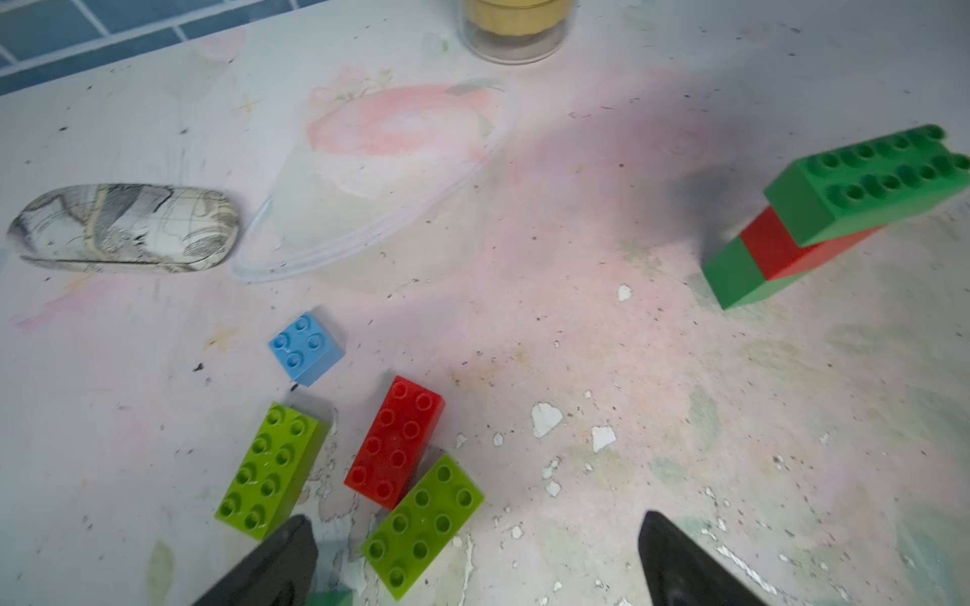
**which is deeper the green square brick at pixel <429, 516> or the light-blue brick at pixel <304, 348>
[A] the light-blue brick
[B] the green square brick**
[A]

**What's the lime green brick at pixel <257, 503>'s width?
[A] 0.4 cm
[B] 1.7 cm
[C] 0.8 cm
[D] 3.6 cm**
[D]

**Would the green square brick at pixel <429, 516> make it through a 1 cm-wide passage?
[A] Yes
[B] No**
[B]

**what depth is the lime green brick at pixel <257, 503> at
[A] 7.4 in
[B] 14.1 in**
[A]

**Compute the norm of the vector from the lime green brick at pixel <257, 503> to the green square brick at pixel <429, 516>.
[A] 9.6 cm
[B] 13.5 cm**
[A]

